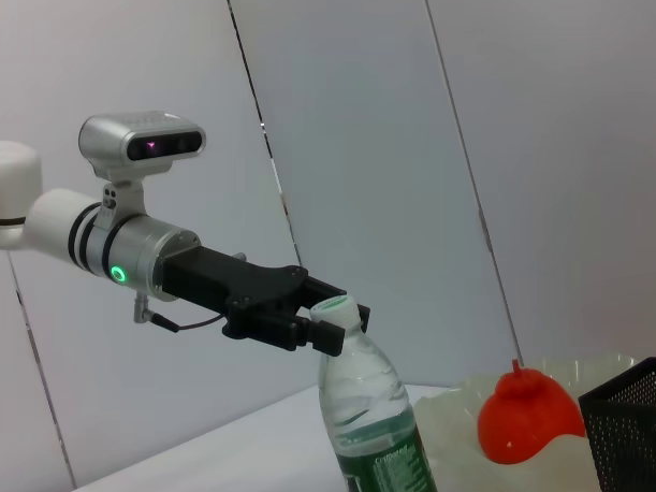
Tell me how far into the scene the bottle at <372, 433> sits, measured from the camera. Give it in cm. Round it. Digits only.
44
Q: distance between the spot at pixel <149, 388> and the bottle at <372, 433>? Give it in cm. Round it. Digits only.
55
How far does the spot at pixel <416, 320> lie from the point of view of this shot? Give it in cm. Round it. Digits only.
86
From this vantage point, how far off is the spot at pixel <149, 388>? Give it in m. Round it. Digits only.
0.91
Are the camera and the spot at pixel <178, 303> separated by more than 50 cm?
Yes.
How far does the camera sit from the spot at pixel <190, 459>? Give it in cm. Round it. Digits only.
83
